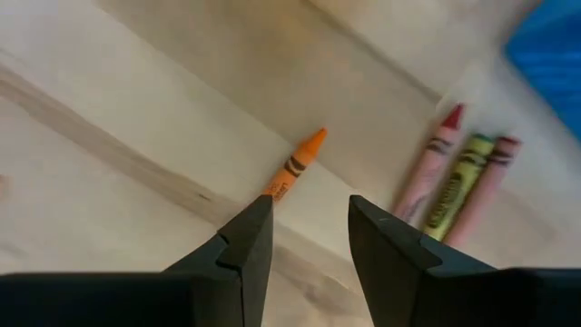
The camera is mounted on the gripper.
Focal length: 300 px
(1) To crop the orange crayon seen at (x=303, y=155) out of this picture while leaving the red crayon seen at (x=420, y=187) in, which edge, left or right, should the crop come from?
A. right
B. left
Solution: B
(2) Starting at the orange crayon seen at (x=303, y=155) and applying the offset to the red crayon seen at (x=420, y=187) twice, on which side of the red crayon seen at (x=420, y=187) do you land, right or left?
A. left
B. right
Solution: B
(3) For a narrow frame that holds only half the photo, right or left, which half should go in so the yellow-green crayon seen at (x=478, y=148) is included?
A. right
B. left
Solution: A
